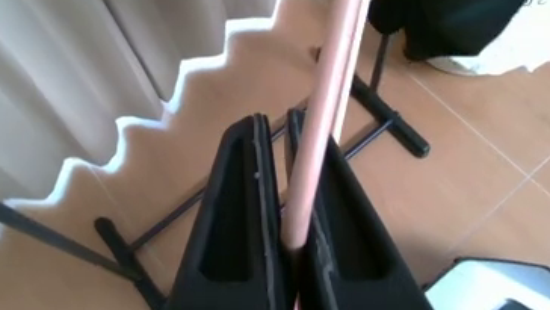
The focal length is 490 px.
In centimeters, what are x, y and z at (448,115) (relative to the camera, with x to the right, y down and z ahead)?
(44.2, -10.1, 130.1)

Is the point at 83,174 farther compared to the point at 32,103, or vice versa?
the point at 83,174

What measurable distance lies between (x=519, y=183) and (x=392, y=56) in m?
0.455

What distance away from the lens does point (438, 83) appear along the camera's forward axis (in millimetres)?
1336

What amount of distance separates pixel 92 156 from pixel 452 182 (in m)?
0.903

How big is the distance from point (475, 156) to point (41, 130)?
104.5cm

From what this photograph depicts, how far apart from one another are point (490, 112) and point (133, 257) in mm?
971

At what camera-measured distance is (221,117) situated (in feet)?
4.321

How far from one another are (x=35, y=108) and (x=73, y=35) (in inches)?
7.36

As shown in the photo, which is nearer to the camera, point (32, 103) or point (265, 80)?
point (32, 103)

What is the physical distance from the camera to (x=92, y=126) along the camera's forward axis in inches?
46.61

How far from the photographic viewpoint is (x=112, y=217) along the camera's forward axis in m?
1.232

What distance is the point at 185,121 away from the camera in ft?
4.323

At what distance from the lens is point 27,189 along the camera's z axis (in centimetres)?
119.0

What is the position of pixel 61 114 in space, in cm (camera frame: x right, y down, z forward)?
(-48.0, -9.2, 106.6)

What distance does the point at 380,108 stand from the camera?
128.9cm

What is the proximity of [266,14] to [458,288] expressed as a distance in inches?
32.75

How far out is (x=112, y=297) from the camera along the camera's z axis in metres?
1.171

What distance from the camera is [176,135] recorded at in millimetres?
1304

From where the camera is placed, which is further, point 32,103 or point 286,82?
point 286,82

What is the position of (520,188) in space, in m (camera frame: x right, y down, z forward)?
(0.584, 0.080, 1.221)
